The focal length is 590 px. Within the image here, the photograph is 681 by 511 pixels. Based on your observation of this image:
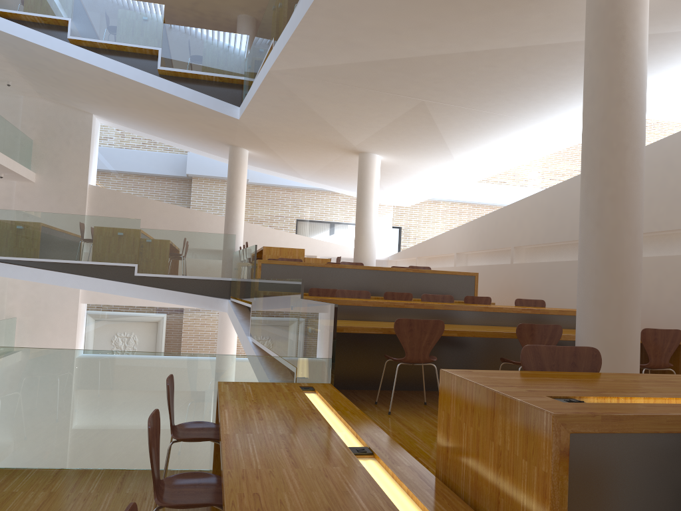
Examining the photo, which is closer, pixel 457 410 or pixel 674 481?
pixel 674 481

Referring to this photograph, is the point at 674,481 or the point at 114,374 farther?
the point at 114,374

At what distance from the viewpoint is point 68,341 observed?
45.1 ft

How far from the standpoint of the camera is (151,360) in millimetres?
3914

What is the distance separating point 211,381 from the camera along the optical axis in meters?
3.96

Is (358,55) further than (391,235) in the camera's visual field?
No

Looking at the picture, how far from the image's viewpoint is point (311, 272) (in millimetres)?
8042

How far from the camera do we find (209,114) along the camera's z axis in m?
10.7

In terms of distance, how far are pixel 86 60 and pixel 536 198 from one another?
7681mm

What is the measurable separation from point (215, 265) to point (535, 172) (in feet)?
17.9

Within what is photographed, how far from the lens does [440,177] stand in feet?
40.1

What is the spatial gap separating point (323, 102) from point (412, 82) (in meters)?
1.66

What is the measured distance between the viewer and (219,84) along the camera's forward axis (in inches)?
421

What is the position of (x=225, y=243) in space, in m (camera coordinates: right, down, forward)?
(-2.01, -0.22, 10.31)

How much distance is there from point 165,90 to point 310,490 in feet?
31.2

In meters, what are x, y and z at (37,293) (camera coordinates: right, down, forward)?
(-7.00, 0.88, 13.63)

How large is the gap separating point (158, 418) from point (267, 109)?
7419 mm

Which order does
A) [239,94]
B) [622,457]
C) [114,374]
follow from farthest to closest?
1. [239,94]
2. [114,374]
3. [622,457]

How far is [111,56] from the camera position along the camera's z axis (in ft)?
33.8

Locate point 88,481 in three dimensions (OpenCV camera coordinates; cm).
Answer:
(-154, 138, 362)

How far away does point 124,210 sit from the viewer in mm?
14227

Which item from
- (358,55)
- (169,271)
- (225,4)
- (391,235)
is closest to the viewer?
(358,55)

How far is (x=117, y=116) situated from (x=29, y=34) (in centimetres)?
366
